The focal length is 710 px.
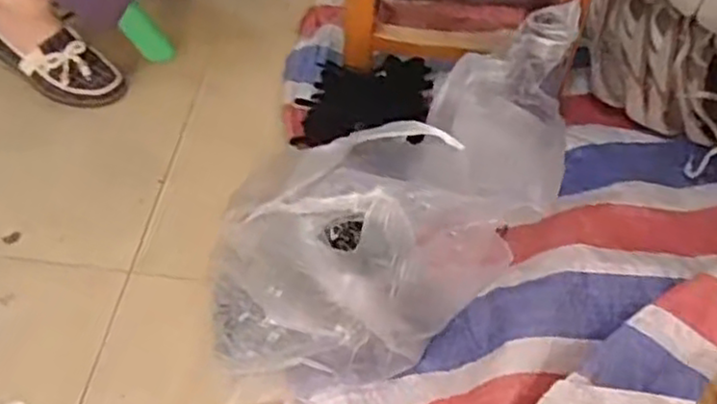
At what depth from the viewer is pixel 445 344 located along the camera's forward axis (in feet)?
2.551

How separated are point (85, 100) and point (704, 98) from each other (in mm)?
849

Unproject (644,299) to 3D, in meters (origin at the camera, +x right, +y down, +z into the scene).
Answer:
(0.340, 0.116, 0.833)

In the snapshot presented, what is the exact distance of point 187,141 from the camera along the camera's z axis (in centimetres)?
96.0

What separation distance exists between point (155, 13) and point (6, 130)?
0.288 meters

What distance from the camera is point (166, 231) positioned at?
2.827ft

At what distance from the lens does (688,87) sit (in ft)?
3.056

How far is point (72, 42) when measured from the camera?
100.8 centimetres

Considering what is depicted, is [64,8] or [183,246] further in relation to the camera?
[64,8]

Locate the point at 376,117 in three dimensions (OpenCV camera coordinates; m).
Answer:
(0.026, -0.118, 0.988)

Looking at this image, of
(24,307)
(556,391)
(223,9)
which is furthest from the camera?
(223,9)

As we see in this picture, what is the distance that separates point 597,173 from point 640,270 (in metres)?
0.169

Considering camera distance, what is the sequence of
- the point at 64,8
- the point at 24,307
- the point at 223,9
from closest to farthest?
the point at 24,307 → the point at 64,8 → the point at 223,9

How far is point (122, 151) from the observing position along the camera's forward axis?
38.33 inches

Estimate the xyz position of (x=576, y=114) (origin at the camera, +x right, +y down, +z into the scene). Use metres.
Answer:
(0.318, -0.127, 1.022)

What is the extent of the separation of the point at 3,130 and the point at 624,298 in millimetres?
874

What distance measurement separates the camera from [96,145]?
99.1cm

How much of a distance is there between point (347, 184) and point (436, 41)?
0.324m

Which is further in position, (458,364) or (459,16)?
(459,16)

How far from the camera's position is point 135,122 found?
100.9cm

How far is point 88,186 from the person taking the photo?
0.938m

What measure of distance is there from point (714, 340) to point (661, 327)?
0.220 feet

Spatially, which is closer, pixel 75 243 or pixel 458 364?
pixel 458 364
